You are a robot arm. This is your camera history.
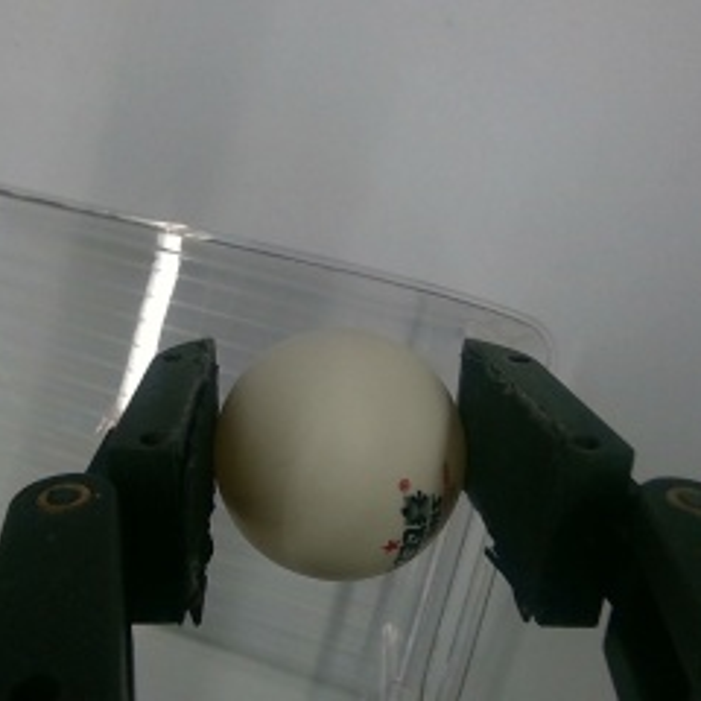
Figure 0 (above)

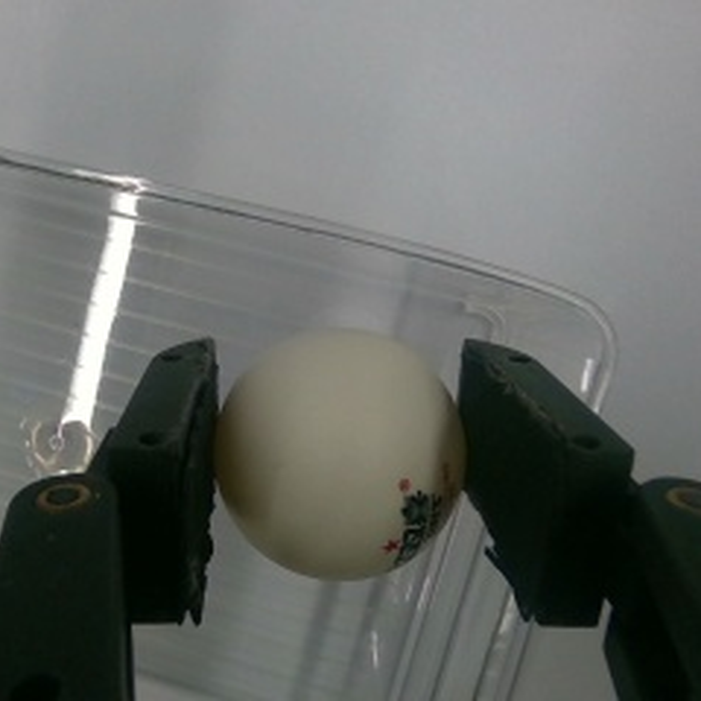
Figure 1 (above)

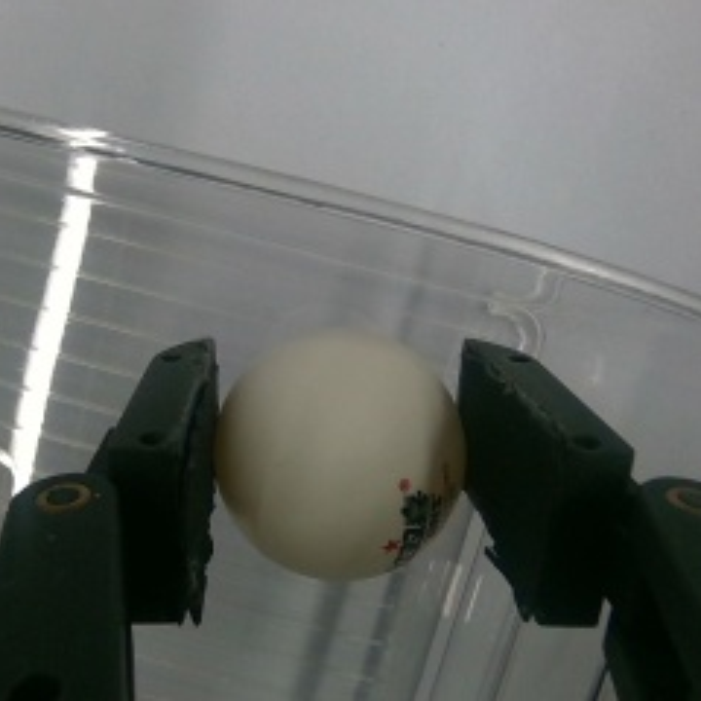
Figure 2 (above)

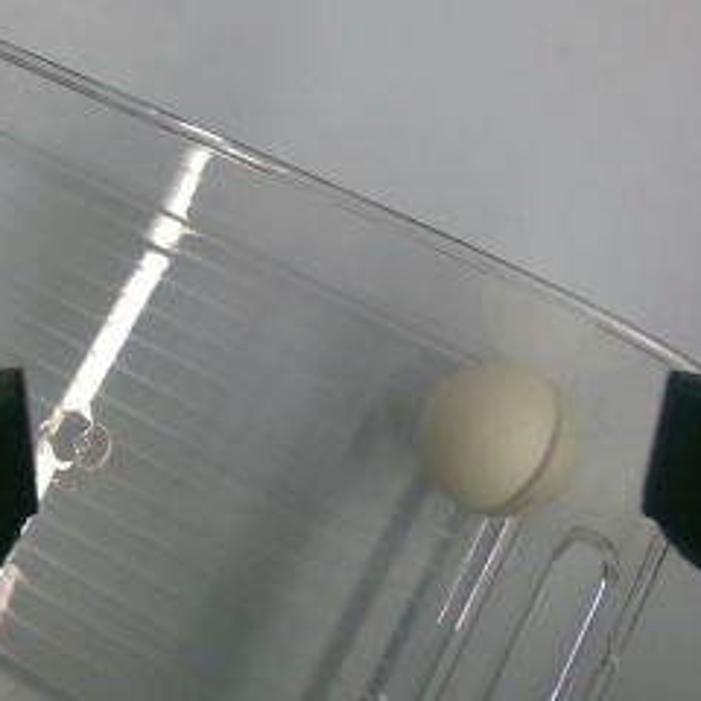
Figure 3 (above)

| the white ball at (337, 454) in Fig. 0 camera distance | 7.6 centimeters |
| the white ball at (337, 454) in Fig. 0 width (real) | 3.3 centimeters |
